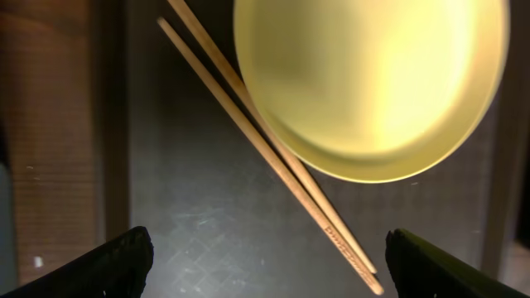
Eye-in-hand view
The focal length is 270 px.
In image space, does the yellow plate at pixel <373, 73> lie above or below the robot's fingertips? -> above
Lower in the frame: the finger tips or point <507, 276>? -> point <507, 276>
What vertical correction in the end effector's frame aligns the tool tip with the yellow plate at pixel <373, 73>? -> up by 3.7 centimeters
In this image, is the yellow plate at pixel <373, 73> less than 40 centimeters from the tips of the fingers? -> yes
